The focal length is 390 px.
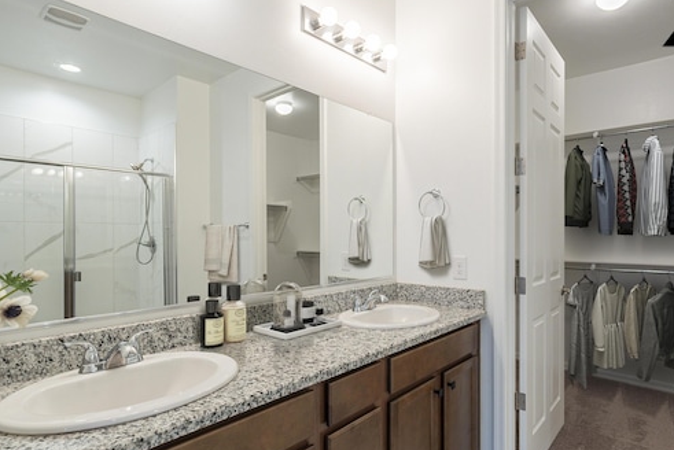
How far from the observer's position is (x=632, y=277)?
9.77 feet

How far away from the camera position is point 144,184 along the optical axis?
4.54 feet

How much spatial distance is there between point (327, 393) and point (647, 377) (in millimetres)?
2905

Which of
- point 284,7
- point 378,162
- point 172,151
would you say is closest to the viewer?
point 172,151

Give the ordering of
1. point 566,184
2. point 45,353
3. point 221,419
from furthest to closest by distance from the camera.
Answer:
point 566,184 → point 45,353 → point 221,419

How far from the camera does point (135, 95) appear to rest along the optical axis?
1368 mm

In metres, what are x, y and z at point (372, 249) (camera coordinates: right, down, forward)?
(0.20, 0.13, 2.14)

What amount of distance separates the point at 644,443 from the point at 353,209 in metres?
2.13

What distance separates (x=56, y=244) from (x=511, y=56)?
1.93 metres

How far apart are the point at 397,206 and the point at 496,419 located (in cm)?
119

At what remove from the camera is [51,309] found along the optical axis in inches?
46.4

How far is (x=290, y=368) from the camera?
3.61 feet

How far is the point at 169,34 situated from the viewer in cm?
141

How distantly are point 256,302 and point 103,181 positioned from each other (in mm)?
668

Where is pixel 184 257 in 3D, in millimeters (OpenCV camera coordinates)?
(-534, 117, 1455)

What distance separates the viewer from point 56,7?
1208 millimetres

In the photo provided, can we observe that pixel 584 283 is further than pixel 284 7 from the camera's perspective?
Yes

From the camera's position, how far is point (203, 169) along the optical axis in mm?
1519

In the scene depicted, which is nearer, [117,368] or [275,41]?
[117,368]

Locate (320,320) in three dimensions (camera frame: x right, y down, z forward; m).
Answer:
(-0.06, 0.39, 1.60)

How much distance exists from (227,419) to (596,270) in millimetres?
3264

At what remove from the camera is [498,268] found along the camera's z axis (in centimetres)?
178

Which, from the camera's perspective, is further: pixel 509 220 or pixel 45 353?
pixel 509 220
